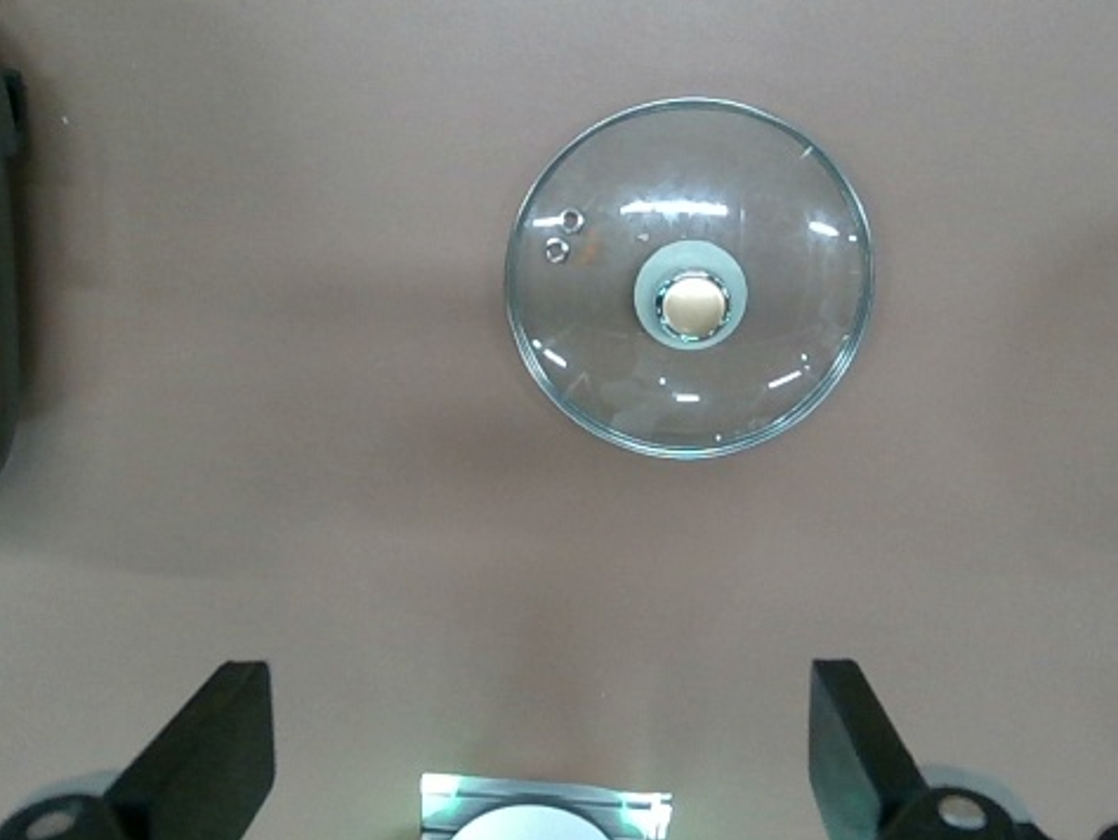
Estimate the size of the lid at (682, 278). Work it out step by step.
Real size: about 23.8 cm
Edges: (508, 278), (871, 278)
Apparent size = 871 - 508 = 363 px
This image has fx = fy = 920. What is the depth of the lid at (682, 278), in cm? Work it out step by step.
Depth = focal length * real size / apparent size = 920 * 23.8 / 363 = 60.3 cm
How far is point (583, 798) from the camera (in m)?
0.707
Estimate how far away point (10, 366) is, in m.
0.563
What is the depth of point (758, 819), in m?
0.717
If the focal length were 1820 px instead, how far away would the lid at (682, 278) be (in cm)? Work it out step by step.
Depth = focal length * real size / apparent size = 1820 * 23.8 / 363 = 119.3 cm
